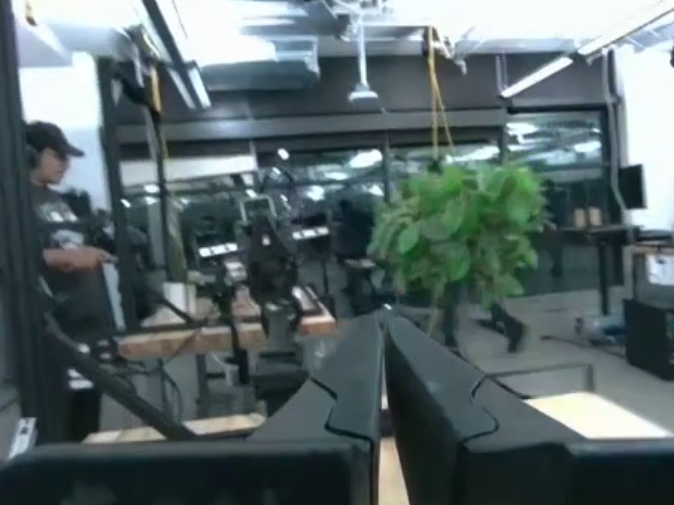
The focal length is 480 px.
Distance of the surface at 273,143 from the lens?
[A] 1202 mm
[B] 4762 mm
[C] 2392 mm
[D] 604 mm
[B] 4762 mm
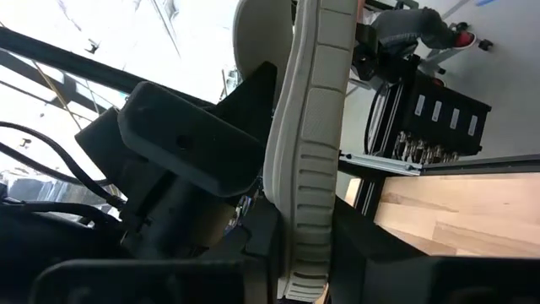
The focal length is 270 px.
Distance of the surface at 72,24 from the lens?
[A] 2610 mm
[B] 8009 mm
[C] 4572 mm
[A] 2610 mm
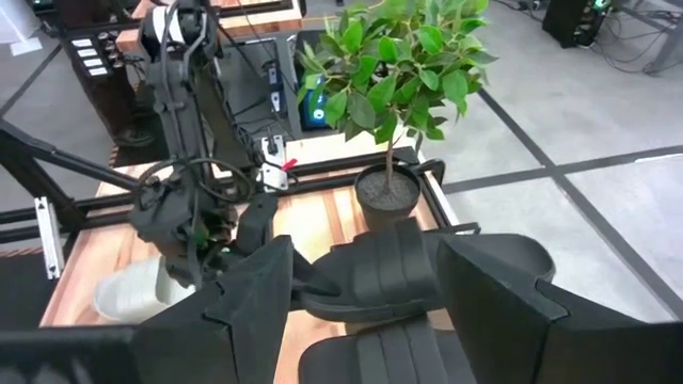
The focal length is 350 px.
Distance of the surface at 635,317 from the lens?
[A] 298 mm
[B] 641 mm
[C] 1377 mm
[C] 1377 mm
